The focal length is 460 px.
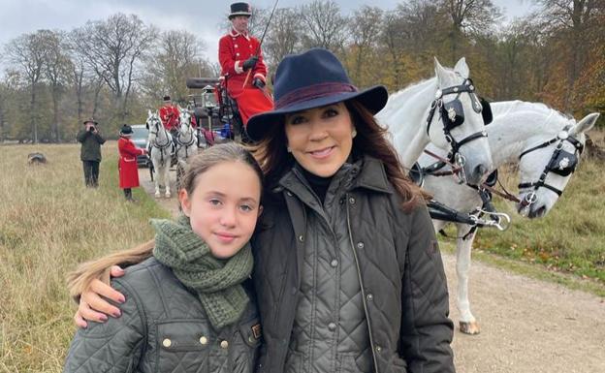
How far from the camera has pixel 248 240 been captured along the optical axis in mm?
1641

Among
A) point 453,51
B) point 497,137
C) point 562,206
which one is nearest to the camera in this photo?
point 497,137

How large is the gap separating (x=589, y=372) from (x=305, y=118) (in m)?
3.63

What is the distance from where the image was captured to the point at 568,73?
1531 cm

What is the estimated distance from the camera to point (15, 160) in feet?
66.2

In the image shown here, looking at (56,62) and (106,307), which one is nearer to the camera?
(106,307)

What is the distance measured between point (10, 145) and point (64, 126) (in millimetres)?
9448

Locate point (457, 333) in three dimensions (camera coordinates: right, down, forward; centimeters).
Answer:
(147, 140, 435)

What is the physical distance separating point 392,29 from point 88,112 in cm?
3225

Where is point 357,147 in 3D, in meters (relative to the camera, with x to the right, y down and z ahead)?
(0.23, -0.16, 1.94)

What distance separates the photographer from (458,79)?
3.51 meters

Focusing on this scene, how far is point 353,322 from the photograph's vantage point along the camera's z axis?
5.08 ft

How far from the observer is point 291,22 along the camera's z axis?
31000 mm

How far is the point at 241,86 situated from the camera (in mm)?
5590

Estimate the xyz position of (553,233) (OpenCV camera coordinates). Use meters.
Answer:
(4.02, 0.76, 7.33)

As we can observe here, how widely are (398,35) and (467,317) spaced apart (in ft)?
77.5

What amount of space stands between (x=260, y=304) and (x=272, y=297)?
3.1 inches

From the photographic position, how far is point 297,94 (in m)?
1.66

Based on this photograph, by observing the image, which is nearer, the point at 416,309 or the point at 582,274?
the point at 416,309

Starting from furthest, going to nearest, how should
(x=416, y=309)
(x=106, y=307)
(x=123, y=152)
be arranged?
1. (x=123, y=152)
2. (x=416, y=309)
3. (x=106, y=307)

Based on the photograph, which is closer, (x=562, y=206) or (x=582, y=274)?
(x=582, y=274)

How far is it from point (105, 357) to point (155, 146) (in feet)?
36.8

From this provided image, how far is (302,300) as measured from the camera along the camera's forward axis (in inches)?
61.9
